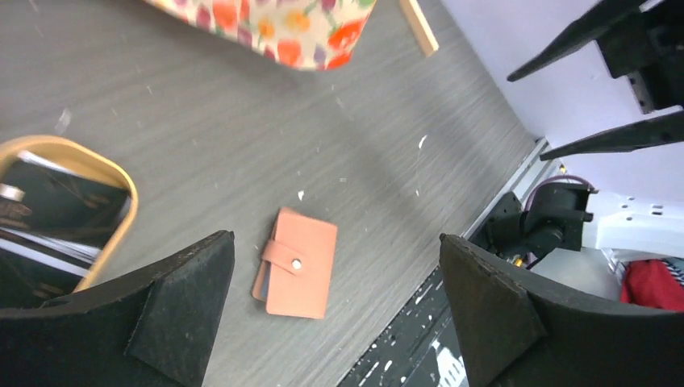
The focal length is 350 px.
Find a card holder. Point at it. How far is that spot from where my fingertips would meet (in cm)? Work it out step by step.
Where the fingertips would meet: pixel (335, 237), depth ≈ 14.9 cm
Card holder: pixel (295, 268), depth ≈ 36.0 cm
Ahead = object depth − fingertip depth = 36.0 − 14.9 = 21.1 cm
Right of the fingertips ≈ -4.5 cm
Down from the fingertips ≈ 5.7 cm
Total distance = √(ahead² + right² + down²) = √(21.1² + (-4.5)² + 5.7²) = 22.3 cm
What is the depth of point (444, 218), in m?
0.525
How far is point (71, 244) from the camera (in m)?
0.277
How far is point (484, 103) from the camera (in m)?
0.662
